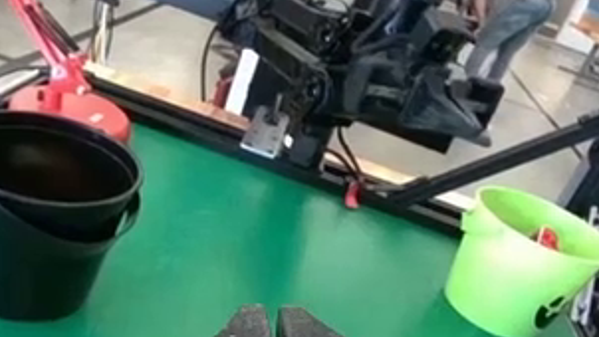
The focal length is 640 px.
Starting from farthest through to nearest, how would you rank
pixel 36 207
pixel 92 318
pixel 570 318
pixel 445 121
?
pixel 570 318, pixel 445 121, pixel 92 318, pixel 36 207

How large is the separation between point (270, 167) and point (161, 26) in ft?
11.332

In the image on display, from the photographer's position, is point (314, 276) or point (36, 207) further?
point (314, 276)

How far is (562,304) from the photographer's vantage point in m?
0.683

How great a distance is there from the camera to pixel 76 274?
44.9 cm

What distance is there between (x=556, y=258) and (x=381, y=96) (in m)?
0.233

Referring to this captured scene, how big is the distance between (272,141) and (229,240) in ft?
0.825

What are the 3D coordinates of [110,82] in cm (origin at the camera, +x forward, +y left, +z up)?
(93.3, 28.0, 12.7)

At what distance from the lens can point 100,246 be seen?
0.442 metres

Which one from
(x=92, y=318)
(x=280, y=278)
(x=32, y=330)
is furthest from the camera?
(x=280, y=278)

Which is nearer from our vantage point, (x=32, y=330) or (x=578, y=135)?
(x=32, y=330)

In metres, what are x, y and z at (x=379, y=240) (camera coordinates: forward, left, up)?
(0.805, -0.096, -0.090)

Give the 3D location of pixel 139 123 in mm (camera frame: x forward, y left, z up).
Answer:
(874, 221, 61)

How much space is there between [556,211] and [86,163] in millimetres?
519

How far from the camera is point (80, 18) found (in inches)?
166.54

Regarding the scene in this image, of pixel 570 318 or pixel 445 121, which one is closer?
pixel 445 121

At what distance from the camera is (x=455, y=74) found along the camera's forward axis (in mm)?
723

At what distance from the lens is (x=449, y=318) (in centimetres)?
69.4

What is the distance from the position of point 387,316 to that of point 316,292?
0.076 metres

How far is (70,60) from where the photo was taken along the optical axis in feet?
2.370

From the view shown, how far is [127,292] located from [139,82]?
0.533 meters

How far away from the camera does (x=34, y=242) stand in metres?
0.408

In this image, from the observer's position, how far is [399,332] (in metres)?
0.632
